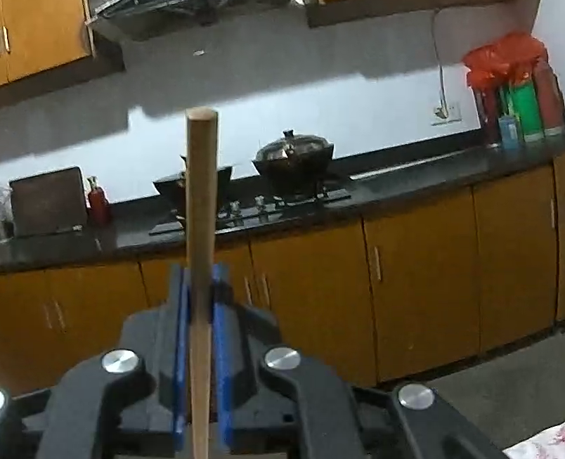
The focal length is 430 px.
**Question:** What distance is the surface at <63, 340> from the camera at? A rough figure will do. Answer in a sentence.
**Answer:** The distance between the camera and the surface at <63, 340> comes out to 1.5 m.

**Question:** Between the surface at <317, 79> and the surface at <119, 320>, which is further from where the shot was taken? Answer in a sentence.
**Answer:** In this photo, of the surface at <119, 320> and the surface at <317, 79>, the more distant one is the surface at <317, 79>.

**Question:** Would you say the surface at <458, 272> sits under 1 m away from the camera?
**Answer:** no

